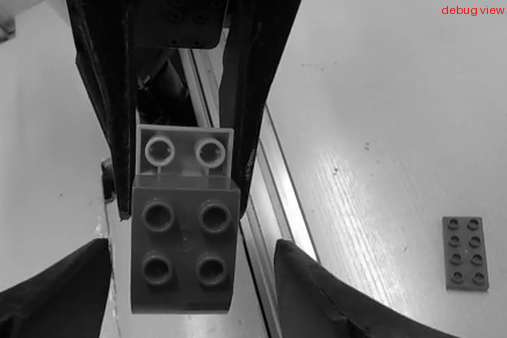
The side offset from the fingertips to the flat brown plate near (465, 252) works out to 22.8 cm to the right.
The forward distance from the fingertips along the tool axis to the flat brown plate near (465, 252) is 13.2 cm.
